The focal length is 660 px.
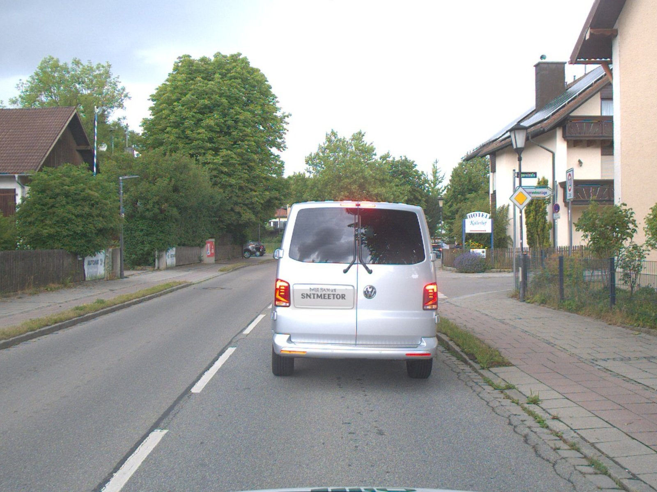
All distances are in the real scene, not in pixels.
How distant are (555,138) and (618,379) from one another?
29259 millimetres

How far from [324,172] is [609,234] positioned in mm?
67490

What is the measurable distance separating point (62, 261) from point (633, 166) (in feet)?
52.8

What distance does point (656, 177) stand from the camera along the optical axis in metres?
15.6

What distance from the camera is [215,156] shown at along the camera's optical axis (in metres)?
45.8

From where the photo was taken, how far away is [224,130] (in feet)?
150

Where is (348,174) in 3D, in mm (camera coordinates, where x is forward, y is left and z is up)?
(77125, -2312, 7924)

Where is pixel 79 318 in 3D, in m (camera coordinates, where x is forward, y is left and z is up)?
(12.68, 4.76, -1.32)

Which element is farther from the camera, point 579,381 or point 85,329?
point 85,329

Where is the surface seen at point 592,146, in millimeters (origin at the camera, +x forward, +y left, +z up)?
(35270, -14055, 5046)

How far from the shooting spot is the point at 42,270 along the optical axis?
60.4 ft

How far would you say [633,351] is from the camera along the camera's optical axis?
8900 millimetres

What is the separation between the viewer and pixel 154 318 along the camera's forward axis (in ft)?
43.2

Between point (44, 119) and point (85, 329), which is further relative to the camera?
point (44, 119)

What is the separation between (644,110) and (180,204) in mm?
22801

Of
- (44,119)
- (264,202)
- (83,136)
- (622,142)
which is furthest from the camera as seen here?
(264,202)

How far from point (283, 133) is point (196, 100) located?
24.2ft

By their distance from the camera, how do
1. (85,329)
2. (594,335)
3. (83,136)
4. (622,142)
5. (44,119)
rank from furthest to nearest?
(83,136)
(44,119)
(622,142)
(85,329)
(594,335)

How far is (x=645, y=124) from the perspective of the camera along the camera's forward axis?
52.5 ft

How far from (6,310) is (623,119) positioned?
1528cm

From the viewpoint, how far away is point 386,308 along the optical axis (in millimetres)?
6980

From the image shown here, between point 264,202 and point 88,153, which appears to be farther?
point 264,202

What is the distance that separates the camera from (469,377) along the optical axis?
7.68 m
